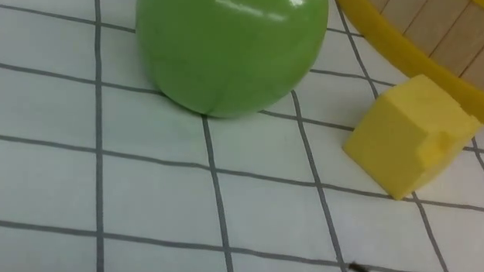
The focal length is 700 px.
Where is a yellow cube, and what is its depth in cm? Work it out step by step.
Location: (414, 131)
Opposite edges: (372, 177), (446, 94)
Size in pixels = sqrt((446 - 372)^2 + (177 - 94)^2) = 111 px
True size: about 4.7 cm
Distance = focal length * true size / size in pixels = 700 * 4.7 / 111 = 29.6 cm
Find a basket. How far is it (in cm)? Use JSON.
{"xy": [455, 16], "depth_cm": 34.4}
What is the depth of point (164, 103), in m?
0.303
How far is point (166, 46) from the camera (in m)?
0.280
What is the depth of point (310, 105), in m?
0.333
